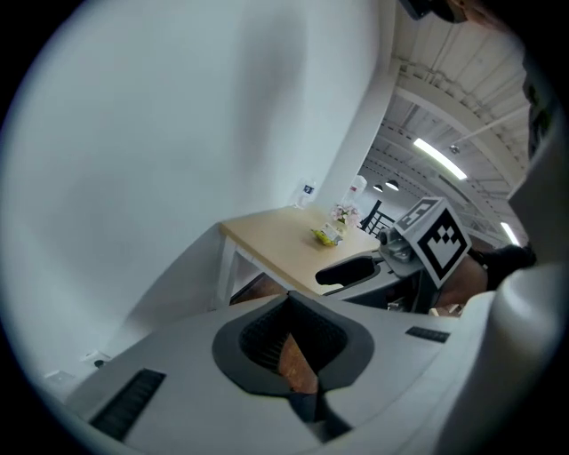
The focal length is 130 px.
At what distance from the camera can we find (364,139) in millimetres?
1180

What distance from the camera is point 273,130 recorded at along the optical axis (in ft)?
1.246

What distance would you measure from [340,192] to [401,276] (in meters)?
1.447

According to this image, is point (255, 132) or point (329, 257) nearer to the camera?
point (255, 132)

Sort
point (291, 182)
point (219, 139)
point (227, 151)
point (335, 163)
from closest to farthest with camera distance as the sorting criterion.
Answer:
point (219, 139), point (227, 151), point (291, 182), point (335, 163)

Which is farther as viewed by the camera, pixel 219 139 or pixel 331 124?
pixel 331 124

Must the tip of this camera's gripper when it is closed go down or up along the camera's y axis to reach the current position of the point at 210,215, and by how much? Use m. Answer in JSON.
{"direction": "up", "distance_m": 0.081}

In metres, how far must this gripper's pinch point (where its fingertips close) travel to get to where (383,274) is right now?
0.098

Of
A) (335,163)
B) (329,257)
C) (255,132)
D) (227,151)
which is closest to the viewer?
(227,151)

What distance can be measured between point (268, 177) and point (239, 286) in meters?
0.753

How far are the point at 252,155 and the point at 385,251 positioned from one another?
0.405 m

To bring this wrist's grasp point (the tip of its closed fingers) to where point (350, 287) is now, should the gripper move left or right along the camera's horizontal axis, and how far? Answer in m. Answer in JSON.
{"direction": "right", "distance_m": 0.060}

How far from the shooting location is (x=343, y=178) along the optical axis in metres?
1.355

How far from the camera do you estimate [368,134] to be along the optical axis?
115.0 centimetres

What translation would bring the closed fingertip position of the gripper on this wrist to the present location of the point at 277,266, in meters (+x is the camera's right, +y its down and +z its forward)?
(-0.032, 0.049, 0.213)

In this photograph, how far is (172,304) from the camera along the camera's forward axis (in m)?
0.350

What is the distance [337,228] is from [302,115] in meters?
0.562

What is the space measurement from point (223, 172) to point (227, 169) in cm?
1.4

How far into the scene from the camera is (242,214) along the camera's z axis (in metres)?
0.484

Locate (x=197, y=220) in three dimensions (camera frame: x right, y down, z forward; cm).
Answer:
(-24.2, -1.1, 32.3)

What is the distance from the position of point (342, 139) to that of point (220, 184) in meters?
1.279

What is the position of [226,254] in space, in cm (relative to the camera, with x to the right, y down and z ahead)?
(-21.0, 10.2, 43.1)

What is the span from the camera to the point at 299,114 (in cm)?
43.0

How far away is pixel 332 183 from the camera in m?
1.388

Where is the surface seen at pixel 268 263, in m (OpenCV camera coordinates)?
(-0.047, 0.098, 0.329)

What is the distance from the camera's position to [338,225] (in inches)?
27.21

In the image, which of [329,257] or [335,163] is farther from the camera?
[335,163]
